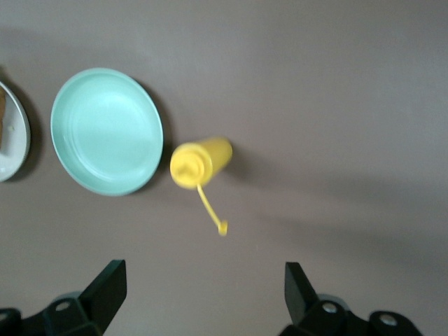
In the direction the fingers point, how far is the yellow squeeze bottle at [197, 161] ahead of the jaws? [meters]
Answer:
0.124 m.
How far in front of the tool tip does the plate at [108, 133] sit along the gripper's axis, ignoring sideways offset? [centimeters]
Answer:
30.0 cm.
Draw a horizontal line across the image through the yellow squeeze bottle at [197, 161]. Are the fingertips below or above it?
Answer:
Below.
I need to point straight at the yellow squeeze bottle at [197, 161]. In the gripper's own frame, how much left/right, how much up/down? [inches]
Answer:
0.7 in to the left and 2.1 in up.
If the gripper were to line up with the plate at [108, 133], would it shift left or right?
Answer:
Left.
